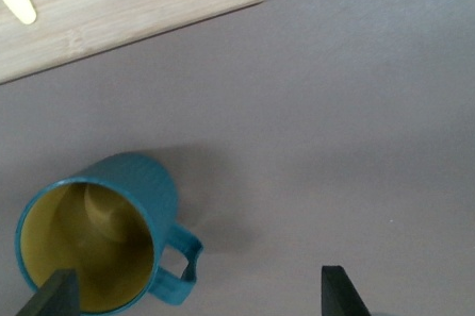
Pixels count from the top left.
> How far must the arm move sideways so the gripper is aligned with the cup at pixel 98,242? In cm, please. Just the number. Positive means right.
-8.5
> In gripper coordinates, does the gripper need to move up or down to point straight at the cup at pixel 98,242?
down
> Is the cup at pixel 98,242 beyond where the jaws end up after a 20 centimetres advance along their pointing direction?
no
